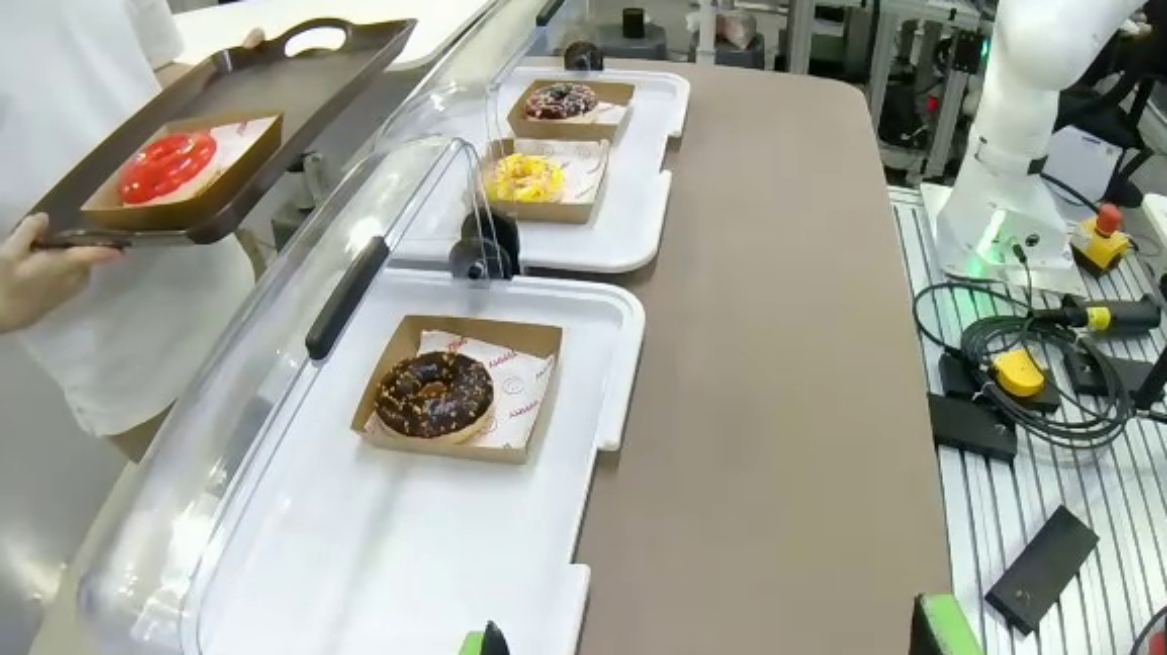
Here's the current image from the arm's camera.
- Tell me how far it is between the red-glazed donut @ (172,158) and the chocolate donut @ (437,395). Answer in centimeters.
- Somewhere around 28.6 centimeters.
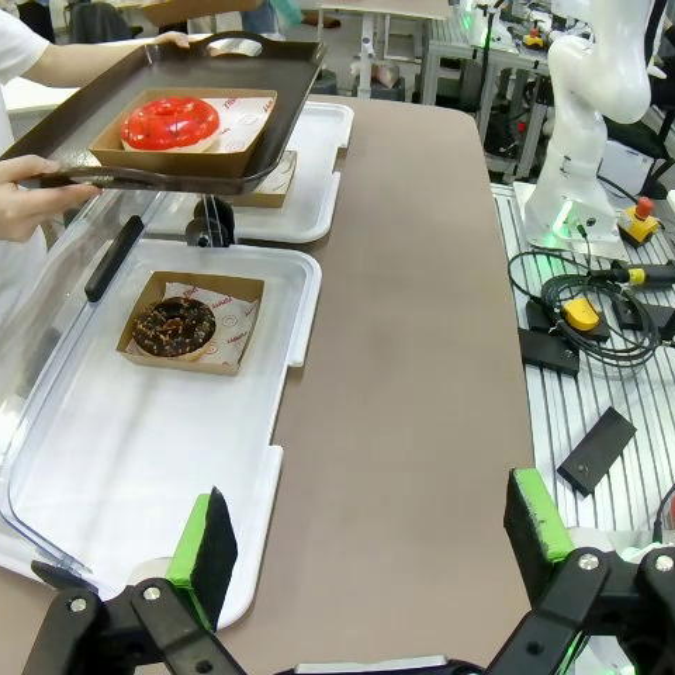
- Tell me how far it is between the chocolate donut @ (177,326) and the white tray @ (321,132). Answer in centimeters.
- Somewhere around 53.6 centimeters.
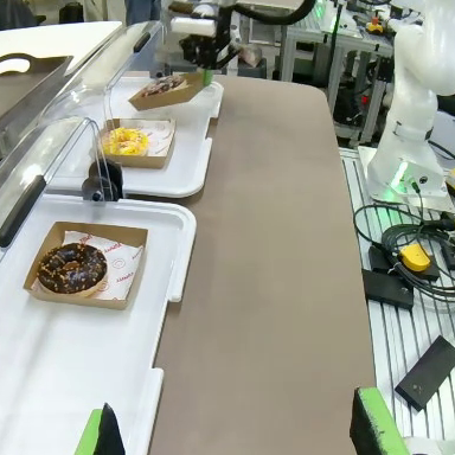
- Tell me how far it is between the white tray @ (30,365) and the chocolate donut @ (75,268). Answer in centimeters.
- Somewhere around 14.2 centimeters.
